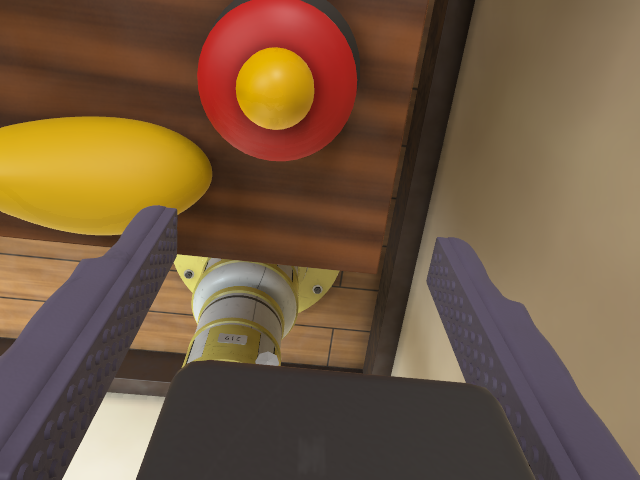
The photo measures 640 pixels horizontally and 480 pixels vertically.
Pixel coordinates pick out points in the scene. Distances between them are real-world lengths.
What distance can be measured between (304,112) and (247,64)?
4.0 centimetres

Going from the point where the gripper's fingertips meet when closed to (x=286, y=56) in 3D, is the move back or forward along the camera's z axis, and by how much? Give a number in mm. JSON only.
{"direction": "forward", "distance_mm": 118}

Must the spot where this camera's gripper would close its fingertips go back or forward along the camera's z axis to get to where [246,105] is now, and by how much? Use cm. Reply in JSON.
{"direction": "forward", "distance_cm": 12.4}

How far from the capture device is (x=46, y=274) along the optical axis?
1351mm

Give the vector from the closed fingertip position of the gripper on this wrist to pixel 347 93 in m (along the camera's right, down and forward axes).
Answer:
(0.021, -0.089, 0.146)

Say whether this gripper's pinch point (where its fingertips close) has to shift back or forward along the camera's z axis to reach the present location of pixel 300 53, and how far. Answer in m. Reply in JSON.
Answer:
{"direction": "forward", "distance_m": 0.132}

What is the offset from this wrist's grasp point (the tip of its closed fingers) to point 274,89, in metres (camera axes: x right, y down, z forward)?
(-0.020, -0.082, 0.112)

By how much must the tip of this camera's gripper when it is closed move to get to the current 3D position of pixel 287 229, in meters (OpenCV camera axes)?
(-0.024, -0.011, 0.288)

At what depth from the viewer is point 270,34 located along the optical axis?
0.974 ft

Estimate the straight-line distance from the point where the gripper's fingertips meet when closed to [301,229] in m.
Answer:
0.288

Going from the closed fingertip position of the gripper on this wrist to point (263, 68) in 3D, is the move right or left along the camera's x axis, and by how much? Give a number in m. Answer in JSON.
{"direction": "left", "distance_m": 0.026}

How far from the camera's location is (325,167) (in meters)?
0.433

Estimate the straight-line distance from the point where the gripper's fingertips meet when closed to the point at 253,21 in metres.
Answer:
0.180

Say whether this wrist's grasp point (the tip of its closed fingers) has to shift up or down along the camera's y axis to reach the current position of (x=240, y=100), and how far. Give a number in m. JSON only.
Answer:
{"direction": "up", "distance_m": 0.080}

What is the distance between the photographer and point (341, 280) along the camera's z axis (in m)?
1.372

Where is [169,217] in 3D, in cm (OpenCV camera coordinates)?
(-4.4, -0.7, 15.5)

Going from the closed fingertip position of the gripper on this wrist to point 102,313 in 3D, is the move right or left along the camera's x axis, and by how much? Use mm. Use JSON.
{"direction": "left", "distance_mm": 40}

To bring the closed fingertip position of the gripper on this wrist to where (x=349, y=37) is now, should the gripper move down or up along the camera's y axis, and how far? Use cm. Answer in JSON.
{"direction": "up", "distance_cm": 14.0}

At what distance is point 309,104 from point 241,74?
0.041m

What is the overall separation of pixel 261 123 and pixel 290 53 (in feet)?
0.135
